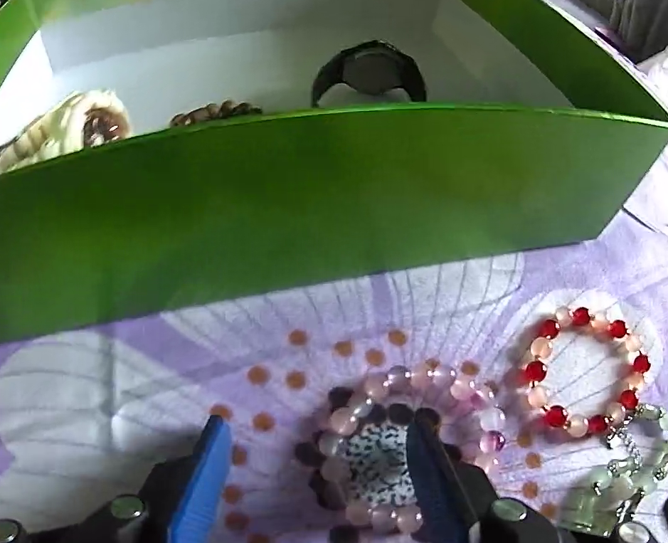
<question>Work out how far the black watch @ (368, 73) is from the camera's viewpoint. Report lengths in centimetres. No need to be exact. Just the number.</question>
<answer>21</answer>
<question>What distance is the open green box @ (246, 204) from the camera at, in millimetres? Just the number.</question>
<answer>110</answer>
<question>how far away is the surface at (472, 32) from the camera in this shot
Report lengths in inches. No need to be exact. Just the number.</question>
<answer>9</answer>
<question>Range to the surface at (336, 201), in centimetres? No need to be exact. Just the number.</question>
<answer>12</answer>
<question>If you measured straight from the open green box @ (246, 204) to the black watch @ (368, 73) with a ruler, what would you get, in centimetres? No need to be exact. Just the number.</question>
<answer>14</answer>
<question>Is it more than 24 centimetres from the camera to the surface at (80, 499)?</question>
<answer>no</answer>
